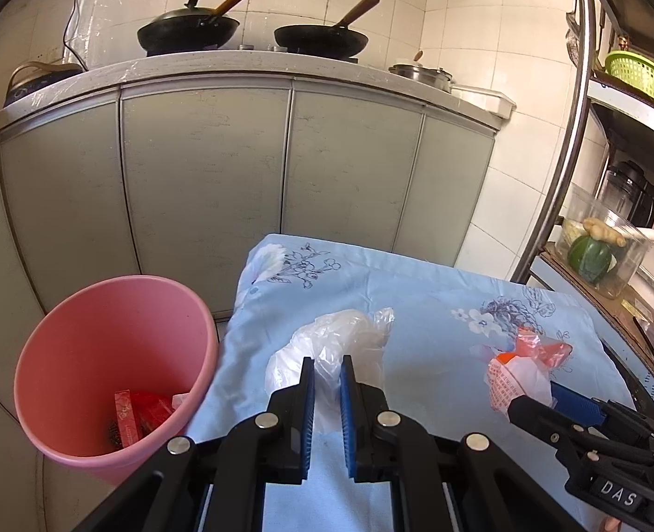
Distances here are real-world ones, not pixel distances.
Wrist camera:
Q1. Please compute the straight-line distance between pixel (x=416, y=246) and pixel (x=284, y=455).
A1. around 1.025 m

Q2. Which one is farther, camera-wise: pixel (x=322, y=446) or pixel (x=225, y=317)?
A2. pixel (x=225, y=317)

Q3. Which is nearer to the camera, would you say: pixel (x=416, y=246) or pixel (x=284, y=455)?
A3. pixel (x=284, y=455)

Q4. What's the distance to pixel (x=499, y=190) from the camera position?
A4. around 0.921 m

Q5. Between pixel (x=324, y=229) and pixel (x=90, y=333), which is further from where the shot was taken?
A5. pixel (x=324, y=229)

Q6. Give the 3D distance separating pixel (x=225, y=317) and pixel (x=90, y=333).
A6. around 0.610 m

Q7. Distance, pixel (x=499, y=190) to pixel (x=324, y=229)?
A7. around 0.692 m

